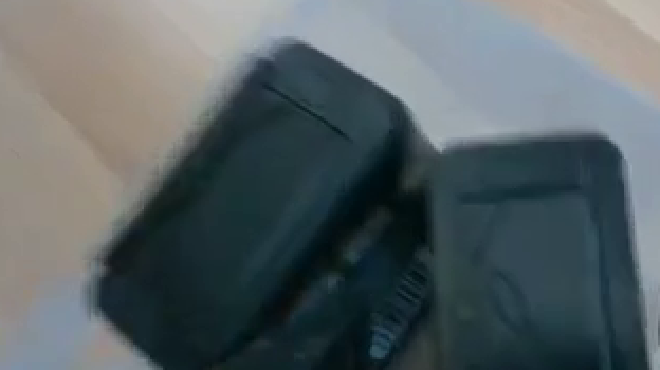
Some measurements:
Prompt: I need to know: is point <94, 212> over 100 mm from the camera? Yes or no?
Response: Yes

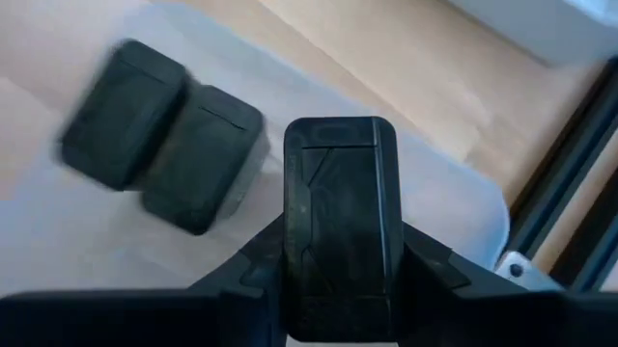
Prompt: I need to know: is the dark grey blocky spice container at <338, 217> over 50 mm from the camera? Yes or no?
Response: Yes

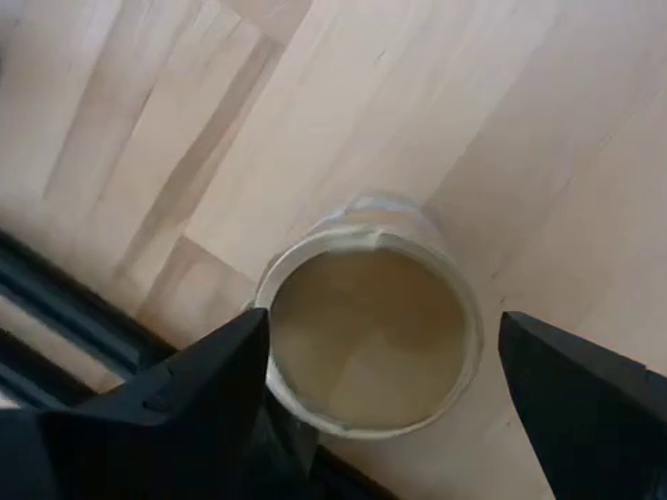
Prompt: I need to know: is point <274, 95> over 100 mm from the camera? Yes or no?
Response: Yes

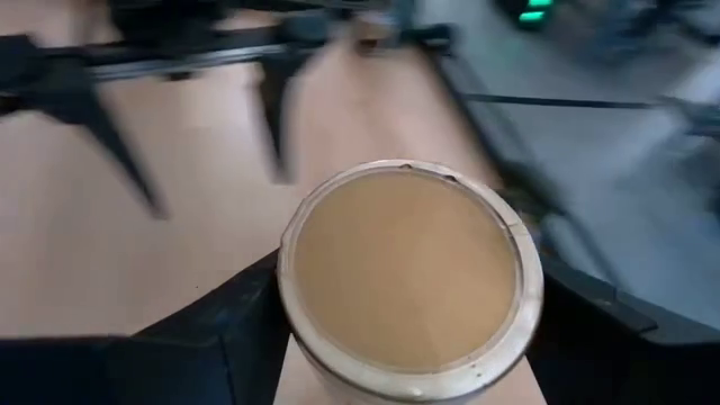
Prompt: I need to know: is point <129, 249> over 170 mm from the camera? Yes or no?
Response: Yes

